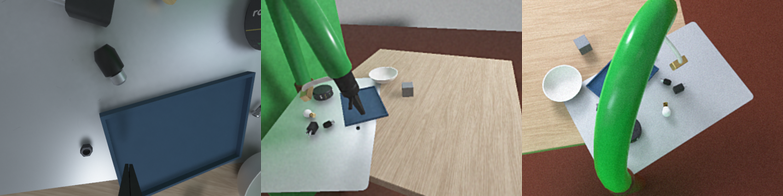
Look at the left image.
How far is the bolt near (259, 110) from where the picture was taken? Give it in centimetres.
22.9 centimetres.
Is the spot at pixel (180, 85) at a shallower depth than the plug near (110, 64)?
No.
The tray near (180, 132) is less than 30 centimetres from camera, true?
Yes.
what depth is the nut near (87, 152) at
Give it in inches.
6.7 inches.
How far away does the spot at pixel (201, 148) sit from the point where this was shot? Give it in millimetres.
228 millimetres.
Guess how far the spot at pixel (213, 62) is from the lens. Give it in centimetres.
18.1 centimetres.
